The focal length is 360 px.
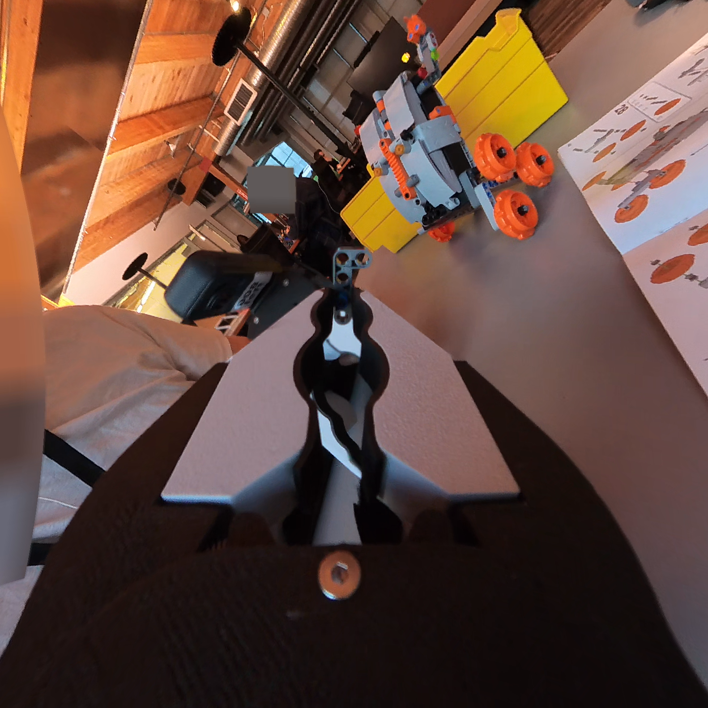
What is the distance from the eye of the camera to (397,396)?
8.6 centimetres

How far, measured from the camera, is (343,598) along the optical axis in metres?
0.054

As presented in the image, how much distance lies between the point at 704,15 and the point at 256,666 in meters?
0.466

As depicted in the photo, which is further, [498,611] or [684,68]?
[684,68]

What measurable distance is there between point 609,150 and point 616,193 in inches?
3.33

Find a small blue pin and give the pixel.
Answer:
[340,300]

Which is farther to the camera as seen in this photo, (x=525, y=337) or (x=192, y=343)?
(x=192, y=343)

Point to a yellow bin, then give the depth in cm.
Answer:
(507, 80), 35.6 cm

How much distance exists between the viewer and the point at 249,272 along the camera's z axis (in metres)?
0.237

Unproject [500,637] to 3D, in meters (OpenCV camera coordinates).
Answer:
(0.018, 0.035, 0.048)

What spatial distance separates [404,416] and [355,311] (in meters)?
0.052

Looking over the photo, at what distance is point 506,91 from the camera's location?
363 millimetres

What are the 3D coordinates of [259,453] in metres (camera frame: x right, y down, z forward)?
(-0.019, 0.019, 0.073)

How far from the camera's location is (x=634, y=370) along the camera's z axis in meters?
0.157

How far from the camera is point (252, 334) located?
296 millimetres

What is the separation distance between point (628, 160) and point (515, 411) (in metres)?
0.242

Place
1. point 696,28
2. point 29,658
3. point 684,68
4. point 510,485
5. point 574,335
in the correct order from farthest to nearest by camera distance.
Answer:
point 696,28, point 684,68, point 574,335, point 510,485, point 29,658

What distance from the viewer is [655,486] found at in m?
0.130

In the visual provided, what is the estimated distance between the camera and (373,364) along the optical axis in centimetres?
10.2
